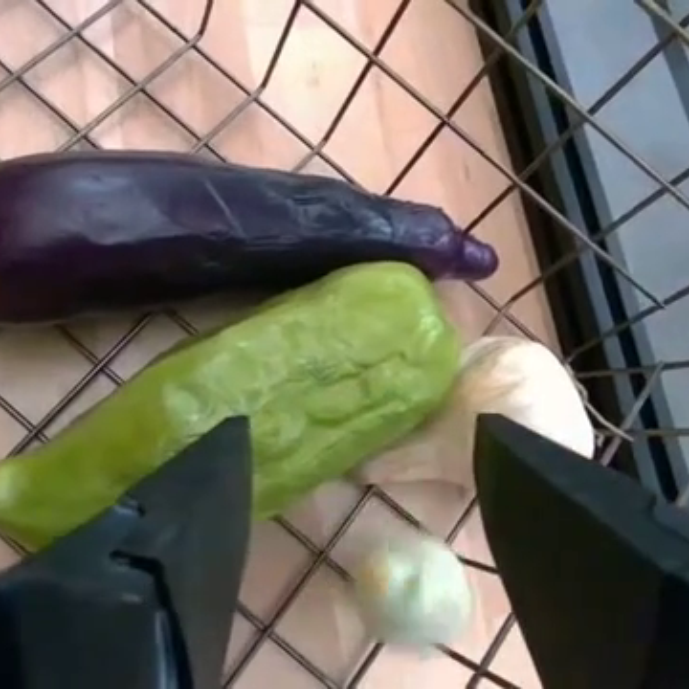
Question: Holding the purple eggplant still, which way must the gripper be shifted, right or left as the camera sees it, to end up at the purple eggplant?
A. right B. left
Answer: B

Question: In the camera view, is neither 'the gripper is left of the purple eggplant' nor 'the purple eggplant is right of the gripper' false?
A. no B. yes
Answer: A

